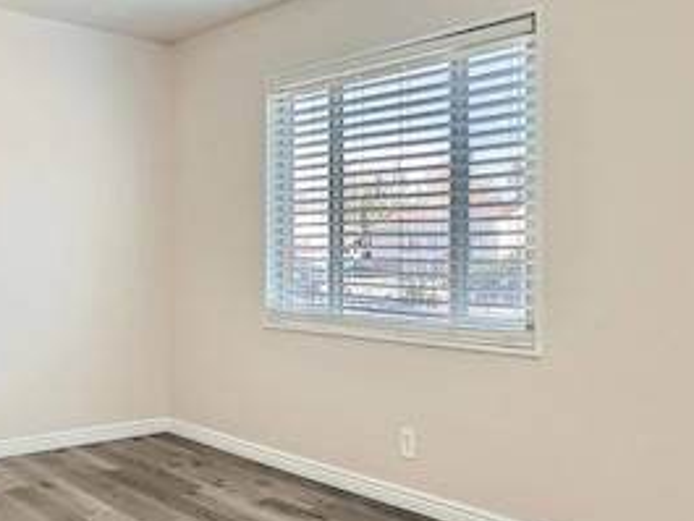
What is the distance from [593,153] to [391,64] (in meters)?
1.13

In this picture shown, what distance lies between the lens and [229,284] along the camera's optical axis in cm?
453

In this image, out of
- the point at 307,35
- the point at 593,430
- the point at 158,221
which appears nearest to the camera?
the point at 593,430

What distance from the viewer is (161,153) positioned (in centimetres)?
489

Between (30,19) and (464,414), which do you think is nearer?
(464,414)

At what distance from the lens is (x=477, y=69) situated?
3317 mm

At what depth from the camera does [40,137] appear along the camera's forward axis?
4.28 meters

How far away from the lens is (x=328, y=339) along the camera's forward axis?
13.0 ft

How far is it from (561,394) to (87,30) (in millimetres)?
3472

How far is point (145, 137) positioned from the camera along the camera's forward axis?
4798mm

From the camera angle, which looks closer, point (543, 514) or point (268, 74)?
point (543, 514)

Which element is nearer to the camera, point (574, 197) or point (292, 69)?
point (574, 197)

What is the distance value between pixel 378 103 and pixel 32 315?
2.38m

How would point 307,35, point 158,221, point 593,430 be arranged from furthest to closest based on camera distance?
point 158,221 → point 307,35 → point 593,430

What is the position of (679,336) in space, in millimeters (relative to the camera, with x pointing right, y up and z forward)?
(1129, -260, 2749)

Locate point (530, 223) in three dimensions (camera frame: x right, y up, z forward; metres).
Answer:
(0.72, 0.15, 3.14)

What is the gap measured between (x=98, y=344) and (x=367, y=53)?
2.46 meters

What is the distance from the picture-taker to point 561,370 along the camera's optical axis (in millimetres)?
3038

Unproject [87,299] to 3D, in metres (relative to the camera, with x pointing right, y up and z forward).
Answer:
(-1.66, -0.24, 4.53)

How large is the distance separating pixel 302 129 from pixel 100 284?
5.40 feet

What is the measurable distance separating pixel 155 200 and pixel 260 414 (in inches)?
64.0

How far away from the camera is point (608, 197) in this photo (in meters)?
2.92

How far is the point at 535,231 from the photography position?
3.12 m
